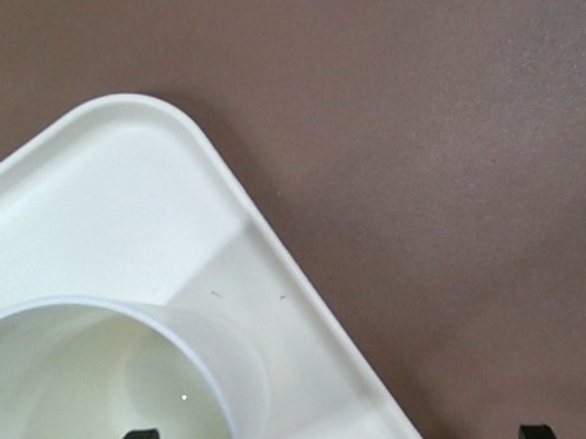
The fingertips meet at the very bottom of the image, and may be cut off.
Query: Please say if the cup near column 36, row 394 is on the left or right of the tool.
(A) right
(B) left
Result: B
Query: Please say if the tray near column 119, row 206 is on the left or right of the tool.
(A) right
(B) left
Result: B
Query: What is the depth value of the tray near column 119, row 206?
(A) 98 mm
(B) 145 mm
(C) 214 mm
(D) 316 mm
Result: C
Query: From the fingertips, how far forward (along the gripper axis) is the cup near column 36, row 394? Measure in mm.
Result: 11 mm
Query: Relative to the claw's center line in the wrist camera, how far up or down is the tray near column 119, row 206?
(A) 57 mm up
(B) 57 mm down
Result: A
